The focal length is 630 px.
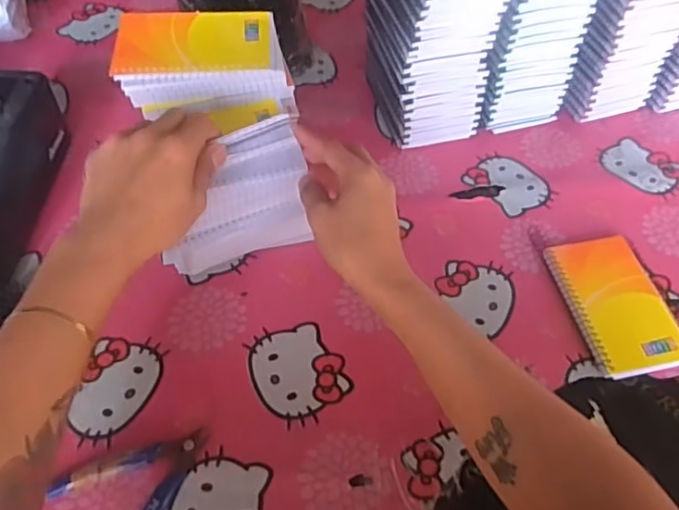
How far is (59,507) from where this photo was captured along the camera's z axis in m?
0.473

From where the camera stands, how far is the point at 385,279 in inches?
17.10

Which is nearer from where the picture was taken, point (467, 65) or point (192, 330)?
point (192, 330)

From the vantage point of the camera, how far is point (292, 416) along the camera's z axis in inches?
20.29

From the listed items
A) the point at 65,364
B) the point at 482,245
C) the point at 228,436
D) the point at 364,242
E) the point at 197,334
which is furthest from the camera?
the point at 482,245

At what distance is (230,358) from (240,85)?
9.08 inches

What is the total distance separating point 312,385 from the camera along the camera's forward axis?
1.744ft

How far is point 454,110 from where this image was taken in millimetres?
673

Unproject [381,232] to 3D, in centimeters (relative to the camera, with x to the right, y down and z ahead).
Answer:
(3.0, -1.6, 45.2)

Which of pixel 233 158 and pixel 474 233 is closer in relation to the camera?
pixel 233 158

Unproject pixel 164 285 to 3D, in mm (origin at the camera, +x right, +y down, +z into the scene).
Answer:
(-161, 27, 585)

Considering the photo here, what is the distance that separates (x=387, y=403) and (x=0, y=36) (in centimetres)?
64.1

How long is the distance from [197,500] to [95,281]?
0.191 meters

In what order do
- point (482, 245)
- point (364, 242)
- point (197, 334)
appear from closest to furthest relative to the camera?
point (364, 242), point (197, 334), point (482, 245)

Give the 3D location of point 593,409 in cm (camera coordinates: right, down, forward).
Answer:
(20.8, 12.6, 52.7)

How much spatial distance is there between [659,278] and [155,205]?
472mm

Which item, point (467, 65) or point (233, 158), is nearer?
point (233, 158)

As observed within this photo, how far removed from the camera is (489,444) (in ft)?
1.324

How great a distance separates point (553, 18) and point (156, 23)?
37.8cm

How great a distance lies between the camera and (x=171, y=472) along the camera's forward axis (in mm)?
484

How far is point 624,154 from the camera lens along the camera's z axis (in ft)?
2.301

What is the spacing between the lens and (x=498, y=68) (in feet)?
2.095

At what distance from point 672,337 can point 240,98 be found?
0.430 metres
